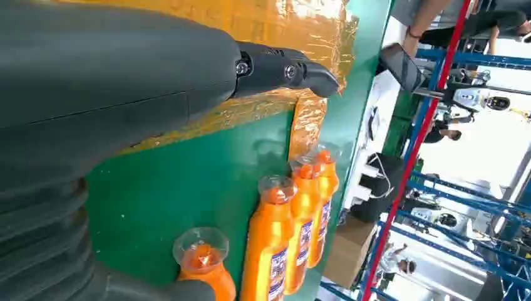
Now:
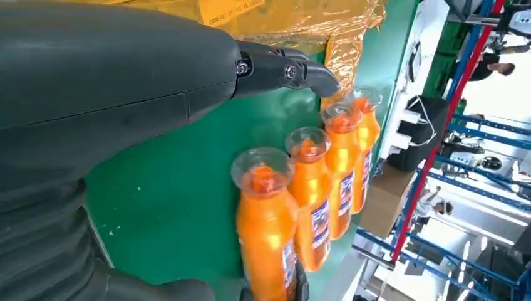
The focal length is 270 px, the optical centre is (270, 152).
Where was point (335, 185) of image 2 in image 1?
[296, 230]
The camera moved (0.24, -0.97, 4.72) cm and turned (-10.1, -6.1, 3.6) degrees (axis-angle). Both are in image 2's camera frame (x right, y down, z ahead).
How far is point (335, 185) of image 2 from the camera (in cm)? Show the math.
In image 1: (296, 230)
Lens distortion: small
With the camera's turn undone = (296, 230) rotated by (10.1, 6.1, -3.6) degrees = (327, 179)
Shift in x = 327 - 335 = -8 px, too small to triangulate
Depth ~ 48.1 cm
